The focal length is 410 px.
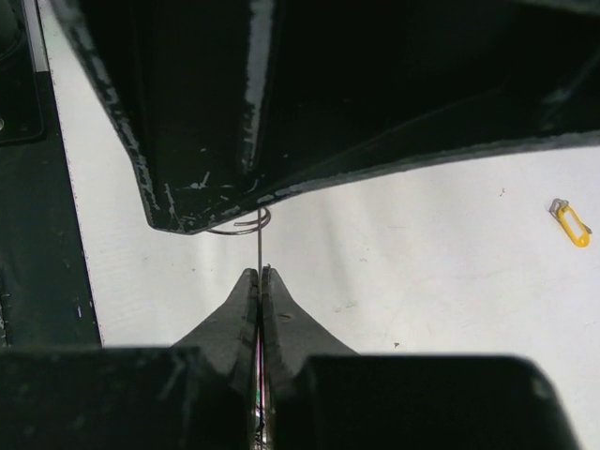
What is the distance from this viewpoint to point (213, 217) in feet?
0.31

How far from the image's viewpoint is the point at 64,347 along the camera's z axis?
0.914ft

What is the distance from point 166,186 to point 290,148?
30 millimetres

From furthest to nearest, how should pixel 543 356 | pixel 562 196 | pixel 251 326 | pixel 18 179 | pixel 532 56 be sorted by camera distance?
1. pixel 562 196
2. pixel 543 356
3. pixel 18 179
4. pixel 251 326
5. pixel 532 56

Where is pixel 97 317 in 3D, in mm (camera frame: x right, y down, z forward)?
(-153, 70, 291)

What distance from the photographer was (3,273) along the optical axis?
0.912 feet

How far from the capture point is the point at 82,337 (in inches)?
11.19

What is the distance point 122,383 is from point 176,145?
54mm

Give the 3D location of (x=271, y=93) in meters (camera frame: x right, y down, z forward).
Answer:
(-0.005, -0.021, 0.065)

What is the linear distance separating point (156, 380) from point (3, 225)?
333 mm

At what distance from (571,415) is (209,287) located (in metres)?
0.36

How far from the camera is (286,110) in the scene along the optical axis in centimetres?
6.8

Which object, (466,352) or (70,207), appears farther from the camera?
(466,352)

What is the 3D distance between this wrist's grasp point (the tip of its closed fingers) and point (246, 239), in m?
0.20

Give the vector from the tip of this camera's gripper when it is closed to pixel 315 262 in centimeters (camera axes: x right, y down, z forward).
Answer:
(2.7, 1.4, 20.9)

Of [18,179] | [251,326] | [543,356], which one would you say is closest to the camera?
[251,326]

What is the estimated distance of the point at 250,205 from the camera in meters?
0.09

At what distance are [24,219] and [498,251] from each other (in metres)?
0.43

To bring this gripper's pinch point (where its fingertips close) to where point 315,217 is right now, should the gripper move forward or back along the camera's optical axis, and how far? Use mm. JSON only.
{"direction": "forward", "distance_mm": 220}

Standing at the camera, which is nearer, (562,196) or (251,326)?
(251,326)

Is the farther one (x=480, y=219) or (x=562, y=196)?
(x=562, y=196)

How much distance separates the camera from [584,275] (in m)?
0.45

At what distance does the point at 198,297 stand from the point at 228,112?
271 mm

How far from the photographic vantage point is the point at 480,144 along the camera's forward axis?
0.213 ft

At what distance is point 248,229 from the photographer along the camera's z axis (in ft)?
1.14

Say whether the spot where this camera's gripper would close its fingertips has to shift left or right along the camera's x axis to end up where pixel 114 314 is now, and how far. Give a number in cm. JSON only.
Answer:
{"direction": "left", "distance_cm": 12.6}

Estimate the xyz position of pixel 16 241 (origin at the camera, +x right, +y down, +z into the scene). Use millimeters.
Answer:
(-215, 12, 286)
